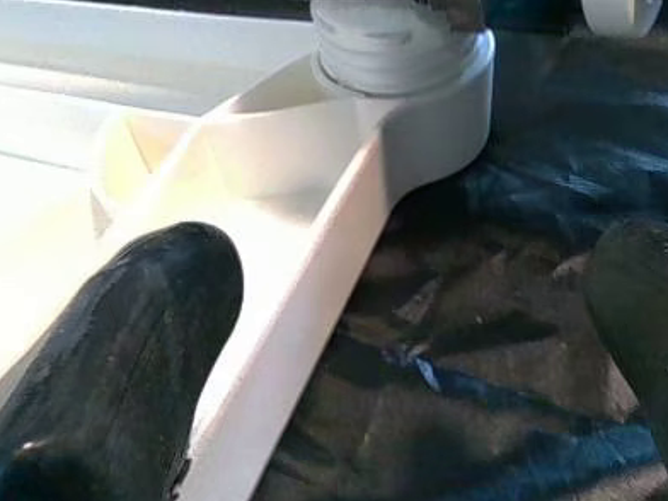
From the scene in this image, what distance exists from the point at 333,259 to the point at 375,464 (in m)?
0.048

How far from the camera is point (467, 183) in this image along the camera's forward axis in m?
0.208

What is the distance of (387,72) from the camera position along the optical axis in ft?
0.610

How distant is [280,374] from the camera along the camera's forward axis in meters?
0.159

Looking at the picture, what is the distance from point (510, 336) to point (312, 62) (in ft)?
0.318

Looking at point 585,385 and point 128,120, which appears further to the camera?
point 128,120

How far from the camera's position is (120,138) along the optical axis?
210 millimetres

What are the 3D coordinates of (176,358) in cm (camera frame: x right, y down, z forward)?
(-1.7, 1.2, 7.8)

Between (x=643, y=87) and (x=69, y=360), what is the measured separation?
21.0 centimetres

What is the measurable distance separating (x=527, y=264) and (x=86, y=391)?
0.467 feet

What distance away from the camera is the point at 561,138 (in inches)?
8.36

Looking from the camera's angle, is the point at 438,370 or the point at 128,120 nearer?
the point at 438,370

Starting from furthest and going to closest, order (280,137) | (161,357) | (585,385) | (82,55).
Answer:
1. (82,55)
2. (280,137)
3. (585,385)
4. (161,357)

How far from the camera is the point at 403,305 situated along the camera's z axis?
185 mm

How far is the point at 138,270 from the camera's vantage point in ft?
0.262

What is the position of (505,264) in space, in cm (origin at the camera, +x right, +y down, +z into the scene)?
(4.7, 0.4, 18.7)

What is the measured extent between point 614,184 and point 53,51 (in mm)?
206

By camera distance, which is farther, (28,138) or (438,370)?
(28,138)

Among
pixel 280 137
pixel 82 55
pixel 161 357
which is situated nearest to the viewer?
pixel 161 357

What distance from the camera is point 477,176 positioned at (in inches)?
8.23

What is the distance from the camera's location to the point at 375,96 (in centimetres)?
19.5

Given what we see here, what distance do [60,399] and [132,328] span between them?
1.1 cm

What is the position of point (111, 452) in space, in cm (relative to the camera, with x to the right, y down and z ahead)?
(-2.0, 1.8, 6.3)
